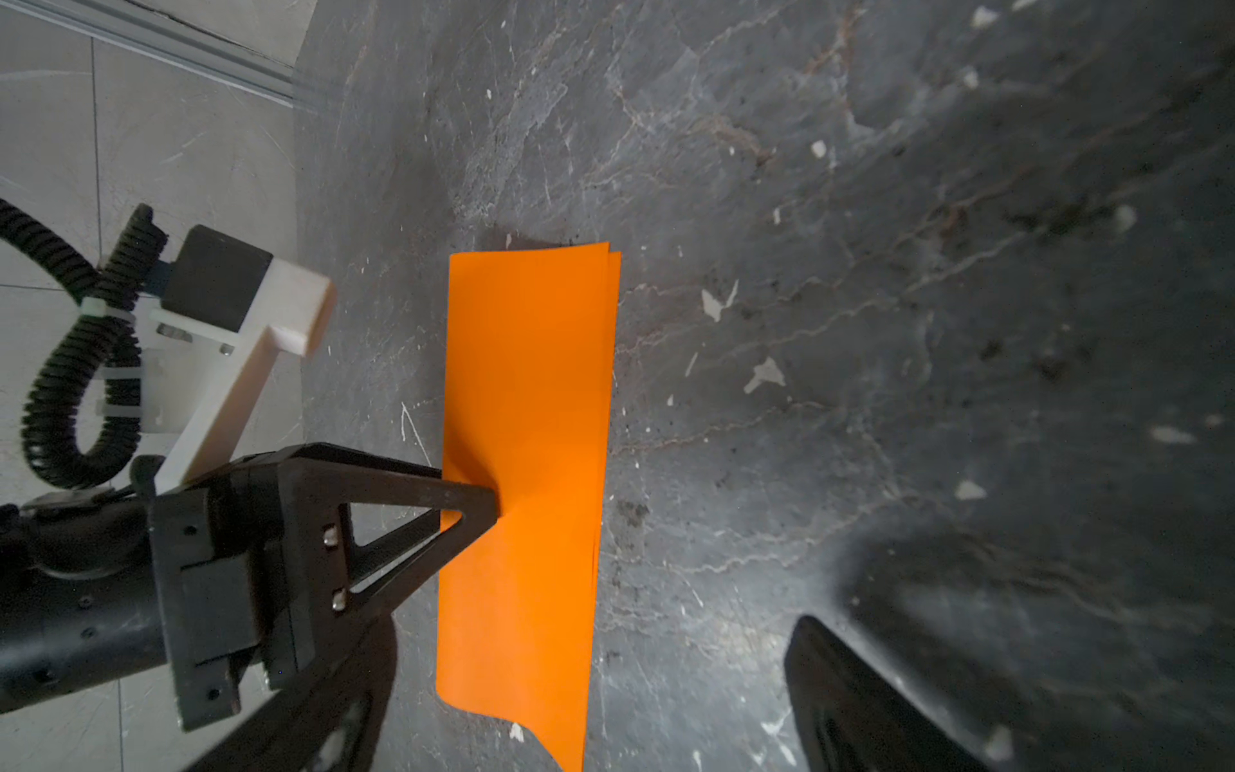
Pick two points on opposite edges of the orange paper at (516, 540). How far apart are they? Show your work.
Real size ≈ 19.5 cm
Edges: (504, 719), (536, 251)
Apparent size = sqrt((536 - 504)^2 + (719 - 251)^2) = 469 px
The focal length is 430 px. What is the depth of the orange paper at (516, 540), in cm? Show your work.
Distance = focal length * real size / apparent size = 430 * 19.5 / 469 = 17.9 cm
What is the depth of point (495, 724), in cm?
21.8
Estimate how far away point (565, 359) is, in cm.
16.9
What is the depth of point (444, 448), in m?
0.203
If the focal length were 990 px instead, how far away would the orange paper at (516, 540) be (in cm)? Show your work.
Distance = focal length * real size / apparent size = 990 * 19.5 / 469 = 41.2 cm
